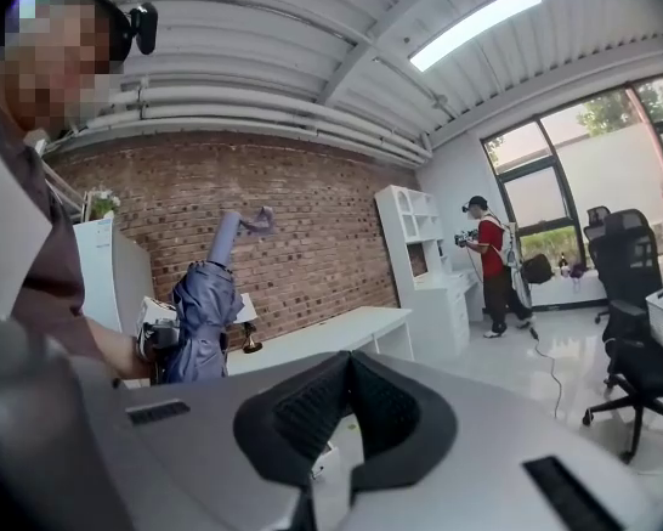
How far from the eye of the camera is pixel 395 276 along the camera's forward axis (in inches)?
78.70

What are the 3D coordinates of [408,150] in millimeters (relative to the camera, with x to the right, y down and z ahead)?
(1085, -1677, 2238)

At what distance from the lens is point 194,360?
0.194 m

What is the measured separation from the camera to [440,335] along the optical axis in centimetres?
157.7

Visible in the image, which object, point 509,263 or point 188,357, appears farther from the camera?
point 509,263

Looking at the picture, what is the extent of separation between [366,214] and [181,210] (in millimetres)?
1744

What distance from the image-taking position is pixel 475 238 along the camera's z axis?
1.697m

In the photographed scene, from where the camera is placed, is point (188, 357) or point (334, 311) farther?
point (334, 311)

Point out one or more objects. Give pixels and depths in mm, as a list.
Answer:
- umbrella [199,314]: 203 mm

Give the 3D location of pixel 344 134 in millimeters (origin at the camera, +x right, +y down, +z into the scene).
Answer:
(111, -1396, 1698)

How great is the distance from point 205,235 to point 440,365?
2.321 metres

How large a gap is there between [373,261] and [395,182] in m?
1.321

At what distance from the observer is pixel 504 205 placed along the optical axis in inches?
72.08

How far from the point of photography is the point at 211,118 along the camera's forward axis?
1.128 meters

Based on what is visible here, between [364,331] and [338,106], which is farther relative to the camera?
[338,106]

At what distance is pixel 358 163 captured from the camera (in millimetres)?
2089

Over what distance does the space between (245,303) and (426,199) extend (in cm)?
245.7

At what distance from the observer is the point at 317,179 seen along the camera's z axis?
1755 millimetres
